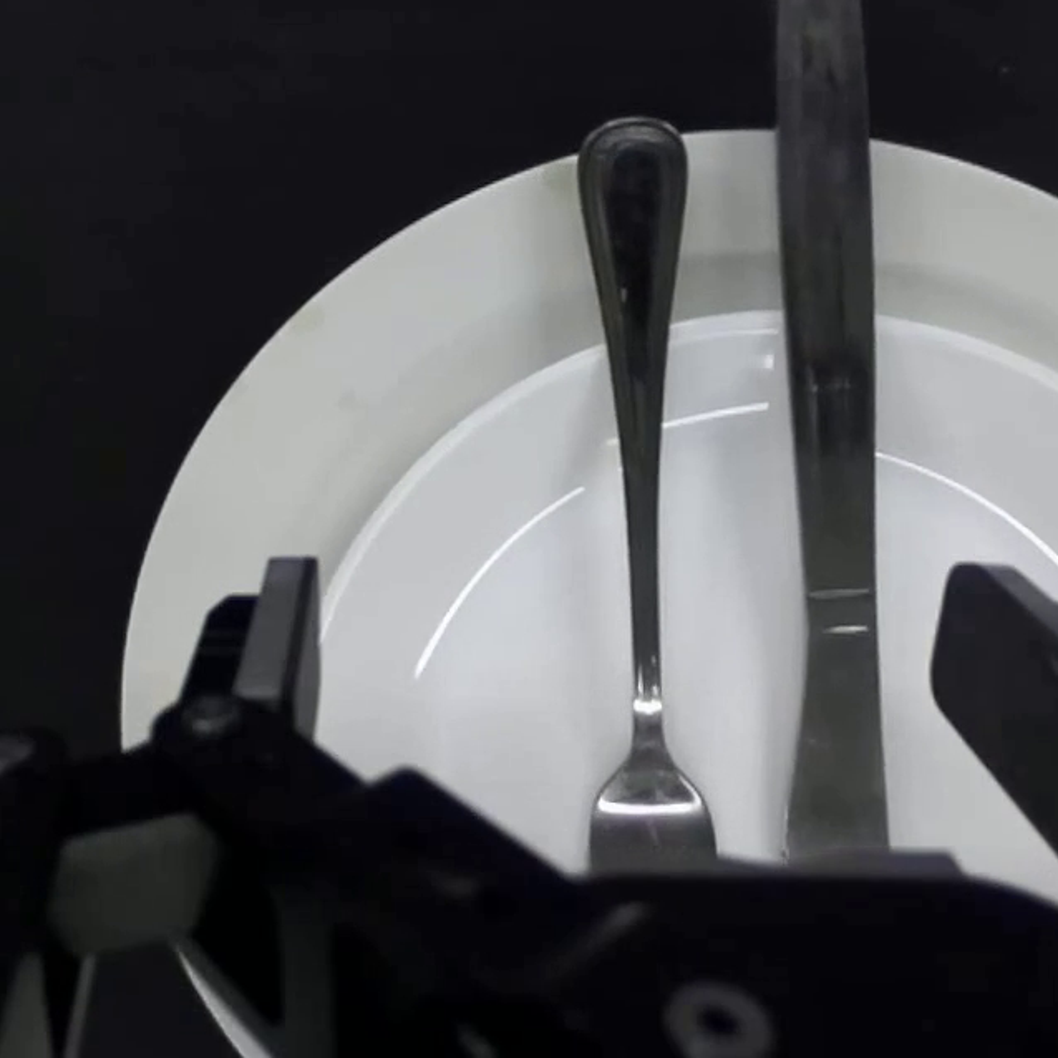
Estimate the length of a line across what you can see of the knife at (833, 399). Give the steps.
Actual span ≈ 1.5 cm
Edges: (789, 400), (874, 399)
Apparent span = √((874 − 789)² + (400 − 399)²) = 85 px
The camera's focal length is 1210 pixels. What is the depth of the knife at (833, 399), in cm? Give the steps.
Distance from the camera = focal length × actual span / apparent span = 1210 × 1.5 / 85 = 21.4 cm
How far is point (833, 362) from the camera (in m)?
0.215
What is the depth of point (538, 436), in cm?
24.1
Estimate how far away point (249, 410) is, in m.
0.242
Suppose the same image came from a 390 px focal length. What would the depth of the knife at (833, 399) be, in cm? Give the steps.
Distance from the camera = focal length × actual span / apparent span = 390 × 1.5 / 85 = 6.9 cm
